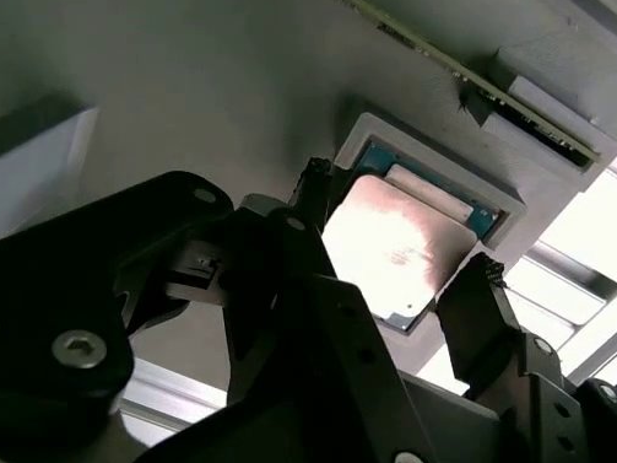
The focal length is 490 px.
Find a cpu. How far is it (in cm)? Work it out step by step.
Position in the image: (399, 252)
Endpoints: (336, 208), (442, 287)
Size in pixels = sqrt((442 - 336)^2 + (287 - 208)^2) = 132 px
Actual size ≈ 4.3 cm
Distance from the camera = focal length * actual size / size in pixels = 490 * 4.3 / 132 = 16.0 cm
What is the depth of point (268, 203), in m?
0.121
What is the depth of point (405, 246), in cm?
15.0
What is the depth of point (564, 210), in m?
0.166
